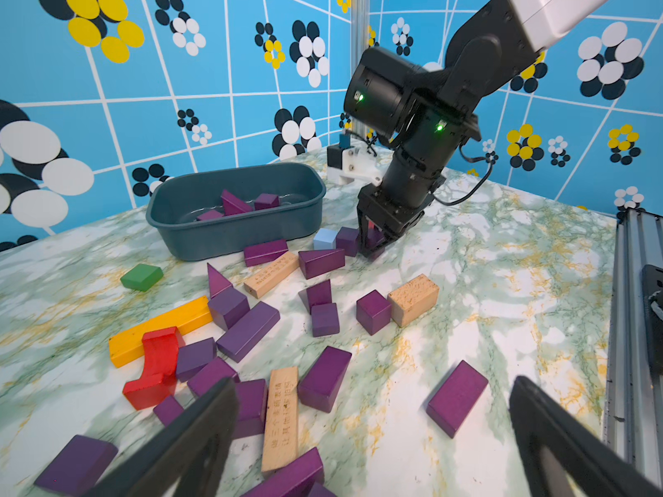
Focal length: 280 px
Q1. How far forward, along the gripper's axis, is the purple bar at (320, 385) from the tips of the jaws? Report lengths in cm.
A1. The purple bar at (320, 385) is 10.0 centimeters ahead.

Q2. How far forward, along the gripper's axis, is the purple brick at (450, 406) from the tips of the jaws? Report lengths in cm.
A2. The purple brick at (450, 406) is 9.1 centimeters ahead.

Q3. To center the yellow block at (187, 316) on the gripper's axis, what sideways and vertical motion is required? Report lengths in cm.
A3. The alignment correction needed for the yellow block at (187, 316) in the gripper's own frame is 19.9 centimeters to the left and 12.7 centimeters down.

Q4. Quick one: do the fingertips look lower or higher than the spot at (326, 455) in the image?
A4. In the image, the fingertips appear higher than the spot at (326, 455).

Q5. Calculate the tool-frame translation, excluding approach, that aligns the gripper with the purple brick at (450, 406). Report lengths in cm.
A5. It's 7.2 centimeters to the right and 14.9 centimeters down.

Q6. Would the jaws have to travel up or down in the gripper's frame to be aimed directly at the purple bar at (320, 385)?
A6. In gripper coordinates, the vertical direction toward the purple bar at (320, 385) is down.

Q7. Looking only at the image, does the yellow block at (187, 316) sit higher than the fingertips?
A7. Yes.

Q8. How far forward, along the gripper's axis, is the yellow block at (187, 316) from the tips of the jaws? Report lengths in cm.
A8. The yellow block at (187, 316) is 17.2 centimeters ahead.

